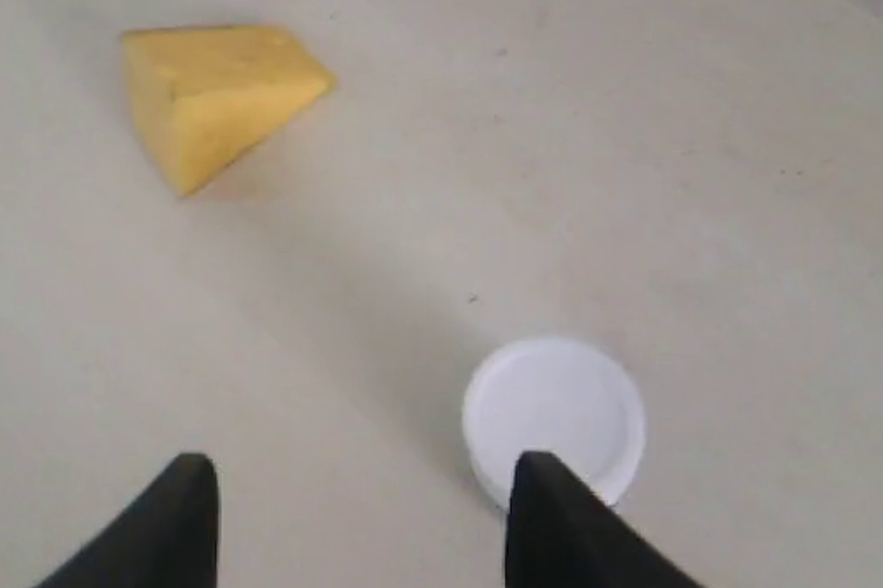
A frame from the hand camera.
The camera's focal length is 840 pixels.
Which would a vertical shutter slit moving right-to-left across the frame expose last, the bottle located at <555, 411> or the wedge?

the wedge

Suppose the wedge gets carried past the bottle located at <555, 411> to its far side. Would it go right or left across the image?

right

Towing the bottle located at <555, 411> and the wedge away from the lens together, is the wedge the trailing one?

no

